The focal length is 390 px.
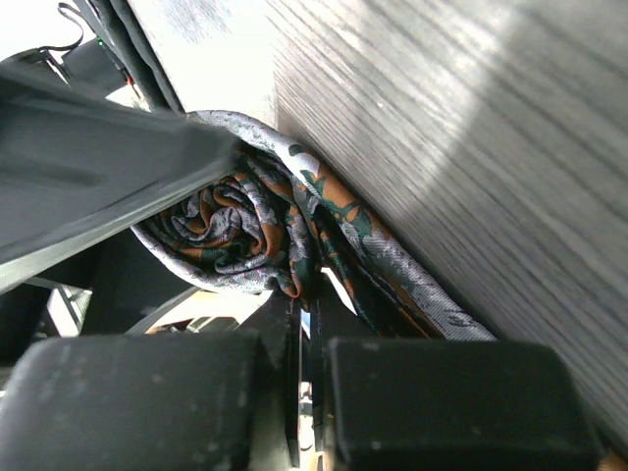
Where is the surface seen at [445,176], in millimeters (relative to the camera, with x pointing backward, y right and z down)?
(-62, 21, -10)

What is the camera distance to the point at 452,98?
50 millimetres

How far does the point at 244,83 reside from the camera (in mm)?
124

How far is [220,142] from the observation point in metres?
0.101

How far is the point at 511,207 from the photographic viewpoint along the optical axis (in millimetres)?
53

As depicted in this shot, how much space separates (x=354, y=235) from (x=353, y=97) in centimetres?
3.5

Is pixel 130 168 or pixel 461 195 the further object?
pixel 130 168

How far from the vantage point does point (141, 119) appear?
0.102 metres

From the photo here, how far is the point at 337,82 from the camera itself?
73mm

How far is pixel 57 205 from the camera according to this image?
0.095 m

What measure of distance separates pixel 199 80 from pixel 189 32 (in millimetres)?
40

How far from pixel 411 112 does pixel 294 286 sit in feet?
0.226

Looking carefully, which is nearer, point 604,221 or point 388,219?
point 604,221

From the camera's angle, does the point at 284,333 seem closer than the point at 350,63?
No

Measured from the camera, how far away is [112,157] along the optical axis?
0.323 feet

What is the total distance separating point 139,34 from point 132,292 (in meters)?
0.168

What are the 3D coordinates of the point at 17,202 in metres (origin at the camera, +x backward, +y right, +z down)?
(-0.095, -0.074, -0.008)

